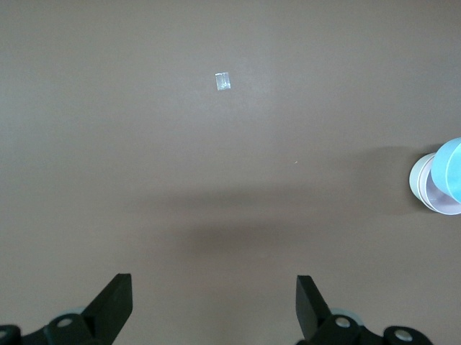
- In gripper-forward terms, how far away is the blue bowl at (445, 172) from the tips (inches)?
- 10.5 inches
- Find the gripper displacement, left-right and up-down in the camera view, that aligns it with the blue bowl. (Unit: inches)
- 13.2 inches to the right and 1.8 inches up
